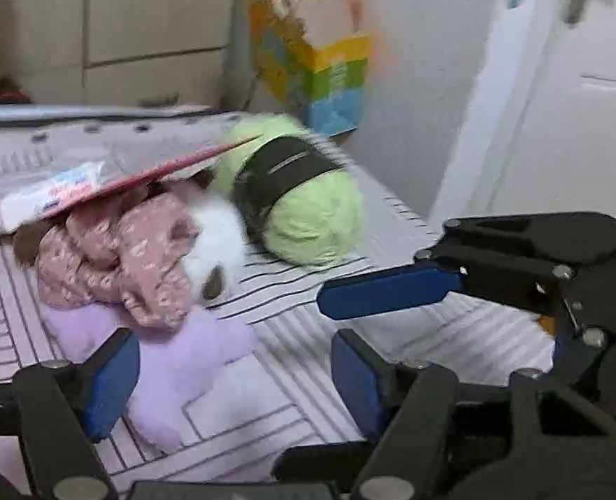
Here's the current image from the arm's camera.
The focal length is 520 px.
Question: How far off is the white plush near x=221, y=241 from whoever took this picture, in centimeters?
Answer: Maybe 28.7 cm.

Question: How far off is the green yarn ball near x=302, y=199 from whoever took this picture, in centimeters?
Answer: Roughly 33.1 cm from the viewpoint.

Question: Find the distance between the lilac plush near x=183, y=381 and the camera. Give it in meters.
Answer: 0.229 m or so.

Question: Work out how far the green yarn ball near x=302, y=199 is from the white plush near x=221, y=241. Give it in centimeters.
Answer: The distance is about 6.8 cm.

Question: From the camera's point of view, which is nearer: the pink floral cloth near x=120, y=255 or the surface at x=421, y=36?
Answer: The nearer one is the pink floral cloth near x=120, y=255.

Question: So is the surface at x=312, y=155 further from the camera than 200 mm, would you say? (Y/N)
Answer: Y

